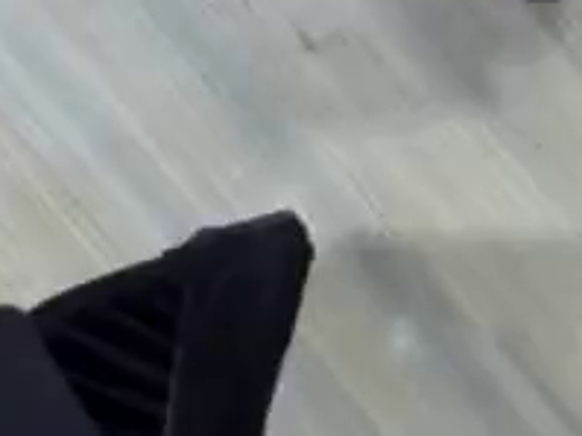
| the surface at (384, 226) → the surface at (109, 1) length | 5 in |
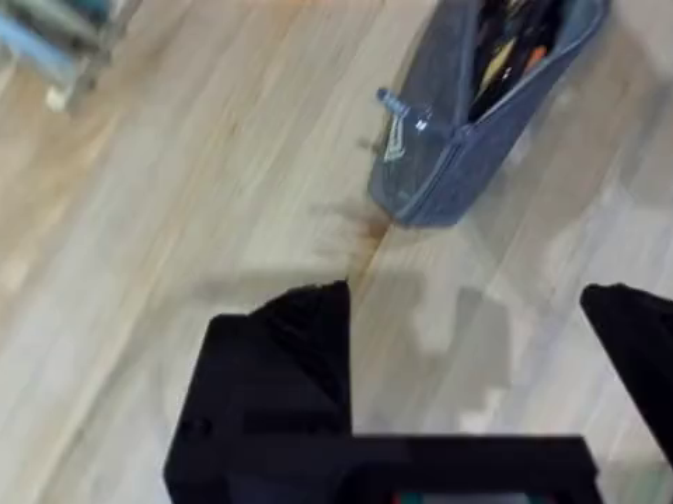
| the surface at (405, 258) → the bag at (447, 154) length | 4 in |
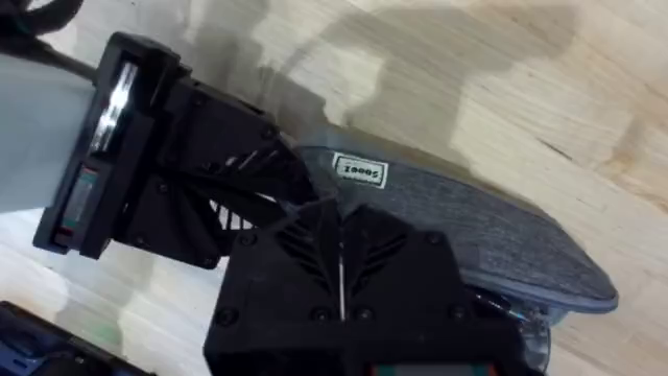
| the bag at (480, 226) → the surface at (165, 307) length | 11 in |
